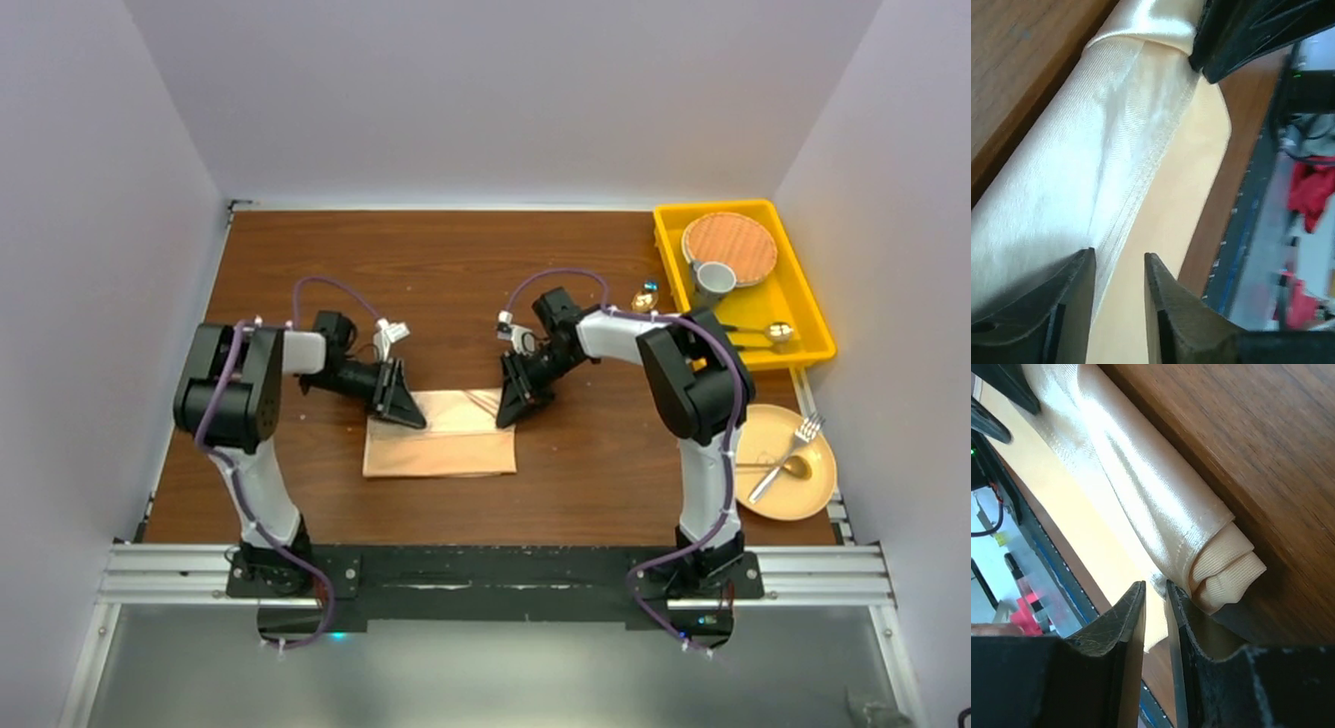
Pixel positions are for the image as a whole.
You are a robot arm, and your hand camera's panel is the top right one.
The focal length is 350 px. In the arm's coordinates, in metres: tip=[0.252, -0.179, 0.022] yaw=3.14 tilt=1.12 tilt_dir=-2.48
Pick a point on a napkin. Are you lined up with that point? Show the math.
Napkin: at (1069, 172)
Where the gripper would land, going straight down: (1099, 254)
Error right in the image ≈ -0.016 m
Error up in the image ≈ 0.038 m
Image right, in the arm's axes = (cos(yaw), sin(yaw)) = (cos(3.14), sin(3.14)) = (-1.000, 0.002)
Image up, in the arm's axes = (-sin(yaw), cos(yaw)) = (-0.002, -1.000)
Move = error right * image right + error up * image up = -0.016 * (-1.000, 0.002) + 0.038 * (-0.002, -1.000) = (0.016, -0.038) m
Goal = tip + move = (0.252, -0.179) + (0.016, -0.038) = (0.268, -0.217) m
Distance to move = sqrt(0.016^2 + (-0.038)^2) = 0.041 m
Lined up (within 0.02 m)? 0.041 >= 0.02, so no
